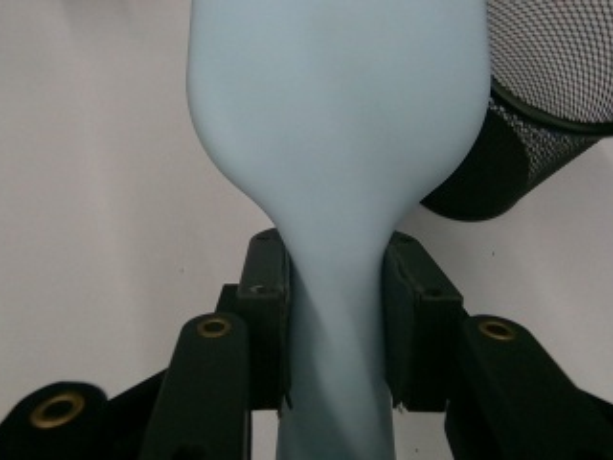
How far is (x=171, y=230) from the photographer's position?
228mm

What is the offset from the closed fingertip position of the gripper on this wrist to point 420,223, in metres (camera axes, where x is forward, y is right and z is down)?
(0.131, 0.062, -0.012)

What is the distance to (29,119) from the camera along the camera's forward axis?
242 mm

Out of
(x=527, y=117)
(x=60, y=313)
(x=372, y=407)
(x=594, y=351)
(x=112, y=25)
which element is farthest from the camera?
(x=112, y=25)

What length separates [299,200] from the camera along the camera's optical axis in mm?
77

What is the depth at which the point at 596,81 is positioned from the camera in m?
0.19

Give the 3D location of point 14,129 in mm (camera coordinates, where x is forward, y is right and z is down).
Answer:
(239, -175, -60)

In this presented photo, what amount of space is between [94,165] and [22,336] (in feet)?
0.33

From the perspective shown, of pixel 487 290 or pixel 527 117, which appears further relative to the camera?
pixel 487 290

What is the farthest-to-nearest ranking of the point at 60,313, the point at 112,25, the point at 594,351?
the point at 112,25 → the point at 594,351 → the point at 60,313

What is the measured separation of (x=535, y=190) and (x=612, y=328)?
0.284ft

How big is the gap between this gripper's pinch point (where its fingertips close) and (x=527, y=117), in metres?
0.10

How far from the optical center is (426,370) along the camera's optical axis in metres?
0.07

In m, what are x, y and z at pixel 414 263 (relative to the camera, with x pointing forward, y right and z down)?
(0.085, 0.022, 0.007)

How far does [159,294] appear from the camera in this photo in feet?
0.71

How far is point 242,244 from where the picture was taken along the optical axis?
0.23m

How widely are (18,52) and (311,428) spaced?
29.6 cm

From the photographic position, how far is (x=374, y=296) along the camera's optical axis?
0.09m

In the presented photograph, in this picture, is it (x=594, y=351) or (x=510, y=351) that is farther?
(x=594, y=351)

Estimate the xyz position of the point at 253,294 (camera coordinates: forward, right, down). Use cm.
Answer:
(7.4, -0.9, 1.1)

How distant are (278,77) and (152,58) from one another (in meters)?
0.23

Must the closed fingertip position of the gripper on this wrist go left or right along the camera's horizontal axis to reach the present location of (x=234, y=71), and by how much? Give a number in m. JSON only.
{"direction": "left", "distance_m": 0.017}

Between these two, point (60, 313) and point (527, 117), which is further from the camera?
point (60, 313)

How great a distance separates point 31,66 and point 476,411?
305 mm

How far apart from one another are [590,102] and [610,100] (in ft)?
0.04

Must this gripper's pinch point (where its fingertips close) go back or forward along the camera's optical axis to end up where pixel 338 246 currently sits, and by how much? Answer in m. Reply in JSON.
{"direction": "back", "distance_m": 0.029}

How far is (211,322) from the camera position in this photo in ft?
0.23
